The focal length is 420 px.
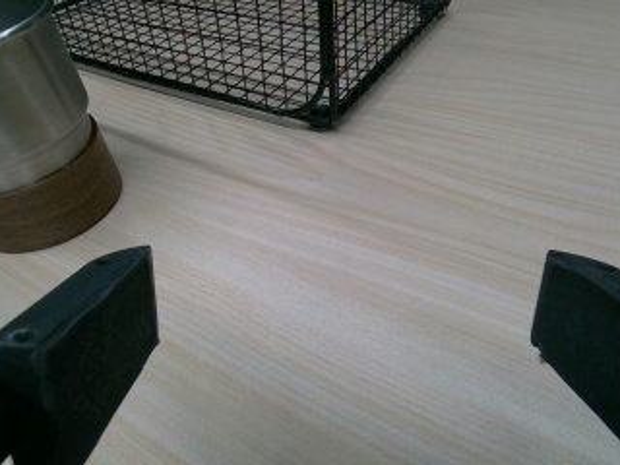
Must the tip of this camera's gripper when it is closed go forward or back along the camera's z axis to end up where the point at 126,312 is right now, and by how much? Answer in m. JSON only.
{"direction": "back", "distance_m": 0.038}

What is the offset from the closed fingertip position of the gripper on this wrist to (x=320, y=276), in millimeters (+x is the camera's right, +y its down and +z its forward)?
(-2, 10, 51)

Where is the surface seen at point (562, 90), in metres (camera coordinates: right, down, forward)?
(0.150, -0.085, 0.252)

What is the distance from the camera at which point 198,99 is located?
26.0 centimetres

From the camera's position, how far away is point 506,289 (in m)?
0.15

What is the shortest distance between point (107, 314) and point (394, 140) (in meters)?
0.18

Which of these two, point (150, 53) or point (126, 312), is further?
point (150, 53)

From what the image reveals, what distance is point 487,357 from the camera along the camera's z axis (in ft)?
0.45

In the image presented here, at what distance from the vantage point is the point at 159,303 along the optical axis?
0.16 m

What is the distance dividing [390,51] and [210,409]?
241 mm

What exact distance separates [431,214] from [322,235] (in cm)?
4.9

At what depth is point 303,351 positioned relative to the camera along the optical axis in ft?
0.47

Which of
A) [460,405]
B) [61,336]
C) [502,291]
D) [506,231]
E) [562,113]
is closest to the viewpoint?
[61,336]

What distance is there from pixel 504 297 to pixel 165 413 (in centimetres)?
12.2

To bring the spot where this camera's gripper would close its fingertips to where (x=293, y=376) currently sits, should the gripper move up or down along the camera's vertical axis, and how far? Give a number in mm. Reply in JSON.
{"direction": "down", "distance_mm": 40}

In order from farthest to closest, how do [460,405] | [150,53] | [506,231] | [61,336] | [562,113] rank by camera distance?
[150,53]
[562,113]
[506,231]
[460,405]
[61,336]

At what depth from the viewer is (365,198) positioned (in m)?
0.19

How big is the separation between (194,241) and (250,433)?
8.4 cm

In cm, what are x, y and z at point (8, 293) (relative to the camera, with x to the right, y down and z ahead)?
(-12.0, 2.4, 16.4)

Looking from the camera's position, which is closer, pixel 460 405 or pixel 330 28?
pixel 460 405

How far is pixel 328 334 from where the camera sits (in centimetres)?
14.6

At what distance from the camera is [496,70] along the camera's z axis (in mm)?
272

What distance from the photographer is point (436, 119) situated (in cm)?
23.5

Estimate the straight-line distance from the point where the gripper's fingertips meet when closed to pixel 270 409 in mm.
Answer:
54

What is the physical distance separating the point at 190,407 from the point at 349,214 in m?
0.10

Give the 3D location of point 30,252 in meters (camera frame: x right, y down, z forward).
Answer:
(-0.121, 0.009, 0.179)

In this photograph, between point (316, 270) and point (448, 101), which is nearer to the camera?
point (316, 270)
